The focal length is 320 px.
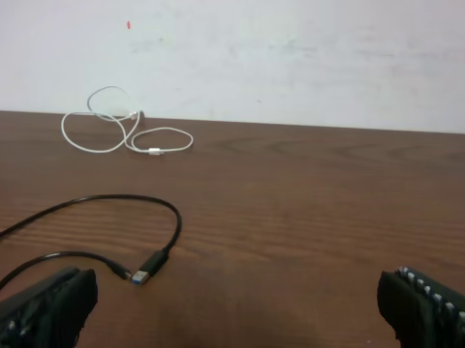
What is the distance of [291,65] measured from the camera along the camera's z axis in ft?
1.823

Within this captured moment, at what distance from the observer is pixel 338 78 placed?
562 millimetres

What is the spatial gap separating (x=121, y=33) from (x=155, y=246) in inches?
15.70

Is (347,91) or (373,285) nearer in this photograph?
(373,285)

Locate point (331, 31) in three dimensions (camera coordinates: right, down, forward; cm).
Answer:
(16.7, -24.0, 52.2)

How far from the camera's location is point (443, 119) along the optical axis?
0.588 meters

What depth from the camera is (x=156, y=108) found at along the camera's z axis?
611mm

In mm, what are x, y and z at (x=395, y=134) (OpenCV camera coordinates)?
(309, -74, 586)

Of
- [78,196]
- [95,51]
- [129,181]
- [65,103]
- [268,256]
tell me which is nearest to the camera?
[268,256]

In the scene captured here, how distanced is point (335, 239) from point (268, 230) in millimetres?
75

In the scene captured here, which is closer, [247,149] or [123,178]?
[123,178]

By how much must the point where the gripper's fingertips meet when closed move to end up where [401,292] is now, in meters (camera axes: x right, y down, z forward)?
(0.043, -0.003, -0.014)

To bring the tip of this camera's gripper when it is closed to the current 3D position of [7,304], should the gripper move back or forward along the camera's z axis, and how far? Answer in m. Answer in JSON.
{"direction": "back", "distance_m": 0.026}

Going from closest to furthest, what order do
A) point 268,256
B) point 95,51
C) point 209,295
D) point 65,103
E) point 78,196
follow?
point 209,295
point 268,256
point 78,196
point 95,51
point 65,103

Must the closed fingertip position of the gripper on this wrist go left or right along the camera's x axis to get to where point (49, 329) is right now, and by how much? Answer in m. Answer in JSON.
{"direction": "left", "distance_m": 0.043}

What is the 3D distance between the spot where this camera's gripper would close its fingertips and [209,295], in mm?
204

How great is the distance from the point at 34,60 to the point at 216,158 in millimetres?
392

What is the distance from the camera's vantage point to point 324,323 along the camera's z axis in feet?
0.855

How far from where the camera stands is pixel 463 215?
38.7 cm

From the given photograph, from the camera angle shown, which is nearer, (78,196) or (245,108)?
(78,196)

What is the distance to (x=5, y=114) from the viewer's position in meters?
0.620

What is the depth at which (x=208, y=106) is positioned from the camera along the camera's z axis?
601 millimetres

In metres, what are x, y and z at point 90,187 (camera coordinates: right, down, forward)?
(-0.187, 0.019, 0.419)

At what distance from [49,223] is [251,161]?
0.279 meters

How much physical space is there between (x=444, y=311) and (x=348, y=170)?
0.428 meters

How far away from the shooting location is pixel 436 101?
22.51 inches

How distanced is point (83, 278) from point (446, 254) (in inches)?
14.52
